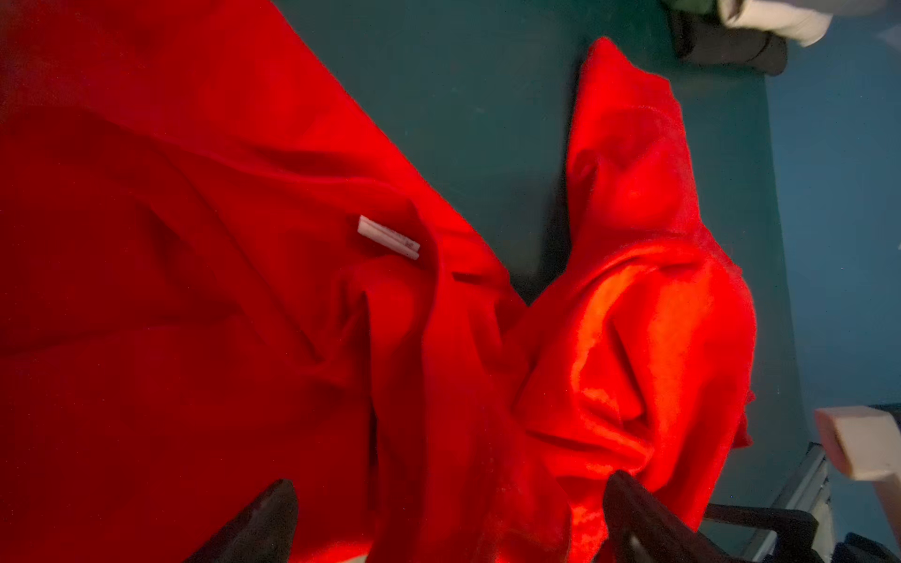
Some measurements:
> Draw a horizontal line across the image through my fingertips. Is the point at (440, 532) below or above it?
In the image, the point at (440, 532) is below the fingertips.
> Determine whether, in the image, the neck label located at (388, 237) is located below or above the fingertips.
The neck label located at (388, 237) appears above the fingertips in the image.
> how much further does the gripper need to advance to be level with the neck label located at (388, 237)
It's 6.8 cm.
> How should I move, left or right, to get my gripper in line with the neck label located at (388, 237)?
Easy: left.
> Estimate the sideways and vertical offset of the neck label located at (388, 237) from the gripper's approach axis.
Go 2.3 cm left and 4.6 cm up.
